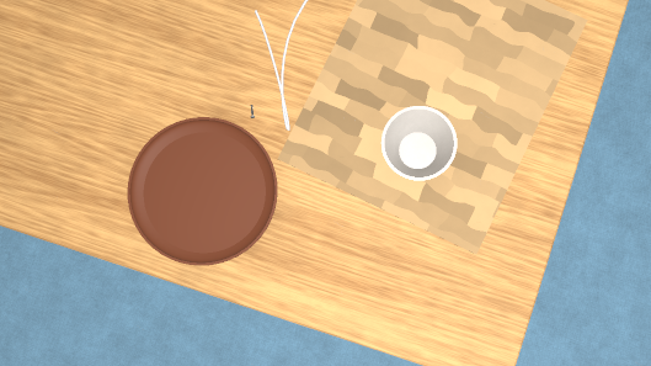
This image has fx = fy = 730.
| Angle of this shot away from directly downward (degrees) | 11 |
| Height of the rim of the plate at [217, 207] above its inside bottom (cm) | 1 |
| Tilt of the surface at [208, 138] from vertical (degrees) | 89 |
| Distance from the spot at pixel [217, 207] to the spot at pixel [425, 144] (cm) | 28 |
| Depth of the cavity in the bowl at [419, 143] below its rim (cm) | 4 |
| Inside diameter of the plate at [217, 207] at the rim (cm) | 19 |
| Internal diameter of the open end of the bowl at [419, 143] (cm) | 9 |
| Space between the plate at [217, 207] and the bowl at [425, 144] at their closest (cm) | 14 |
